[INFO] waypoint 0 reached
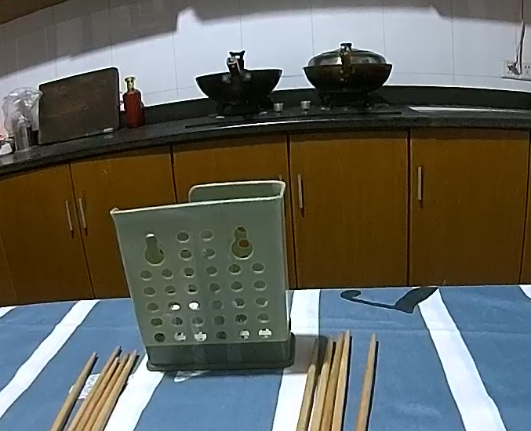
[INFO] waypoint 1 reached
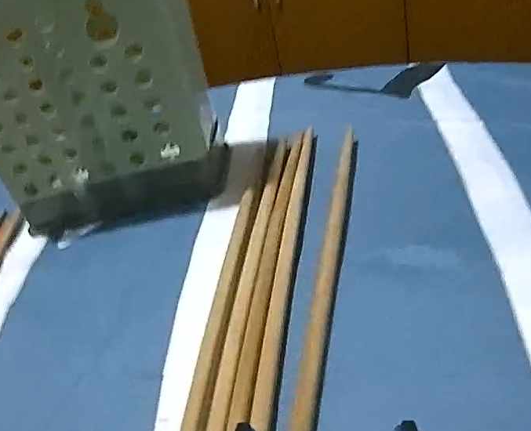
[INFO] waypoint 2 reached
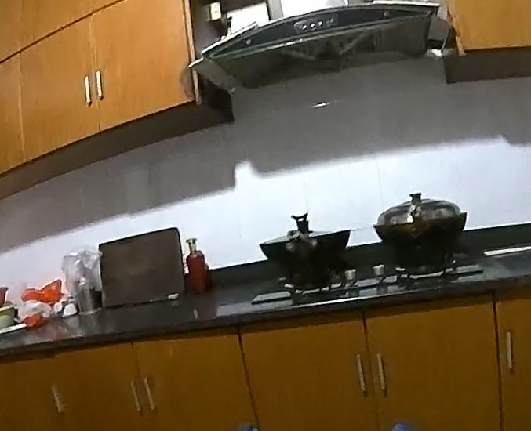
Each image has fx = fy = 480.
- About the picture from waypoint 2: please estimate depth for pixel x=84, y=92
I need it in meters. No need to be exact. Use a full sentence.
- Pixel x=84, y=92 lies at roughly 1.8 m from the camera.
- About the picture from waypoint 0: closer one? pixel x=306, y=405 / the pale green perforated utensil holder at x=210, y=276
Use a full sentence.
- Pixel x=306, y=405 and the pale green perforated utensil holder at x=210, y=276 differ in depth, and the closer of them is pixel x=306, y=405.
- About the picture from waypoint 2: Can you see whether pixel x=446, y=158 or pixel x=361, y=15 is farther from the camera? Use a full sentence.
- Ranking pixel x=446, y=158 and pixel x=361, y=15 by depth, the farther comes out as pixel x=446, y=158.
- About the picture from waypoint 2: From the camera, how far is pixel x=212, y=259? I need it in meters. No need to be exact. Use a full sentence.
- By my estimate, pixel x=212, y=259 is 2.0 m from the camera.
